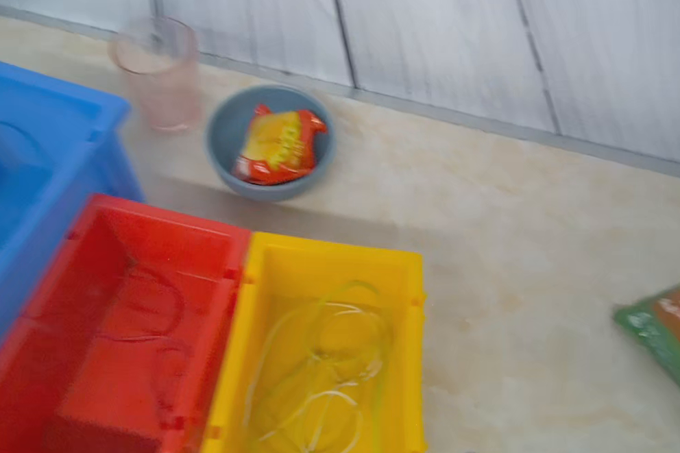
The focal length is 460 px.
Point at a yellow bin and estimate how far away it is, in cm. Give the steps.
Position in the image: (406, 360)
Edges: (216, 391), (422, 420)
Span in pixels = √((422 - 216)² + (420 - 391)²) = 208 px
Real span ≈ 11.8 cm
Depth = focal length · real span / span in pixels = 460 · 11.8 / 208 = 26.1 cm
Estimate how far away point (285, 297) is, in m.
0.361
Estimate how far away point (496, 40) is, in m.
0.438
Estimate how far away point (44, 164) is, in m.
0.405
